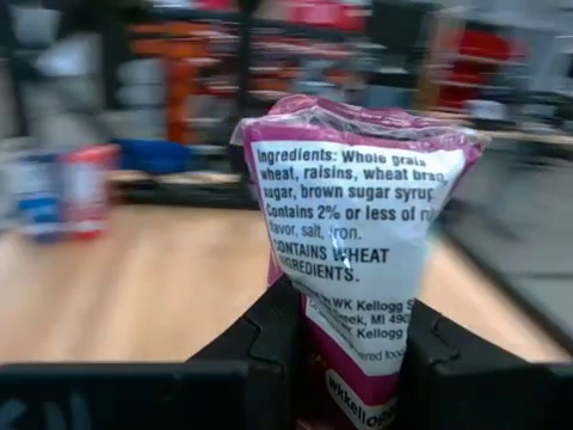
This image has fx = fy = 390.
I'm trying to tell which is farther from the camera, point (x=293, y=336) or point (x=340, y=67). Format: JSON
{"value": "point (x=340, y=67)"}

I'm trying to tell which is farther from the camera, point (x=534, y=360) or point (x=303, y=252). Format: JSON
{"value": "point (x=534, y=360)"}

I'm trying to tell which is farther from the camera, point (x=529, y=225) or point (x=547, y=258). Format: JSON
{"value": "point (x=529, y=225)"}

